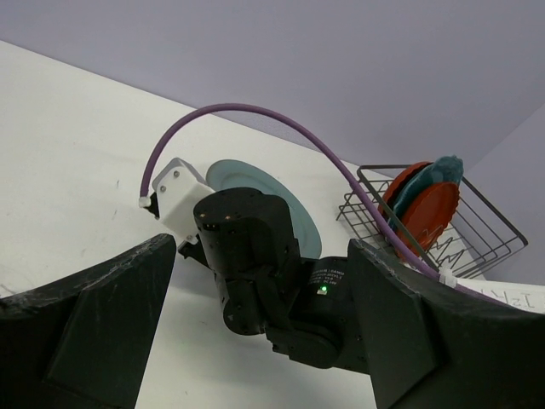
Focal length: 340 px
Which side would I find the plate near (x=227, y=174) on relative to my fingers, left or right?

left

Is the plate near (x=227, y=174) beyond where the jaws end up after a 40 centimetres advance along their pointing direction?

No.

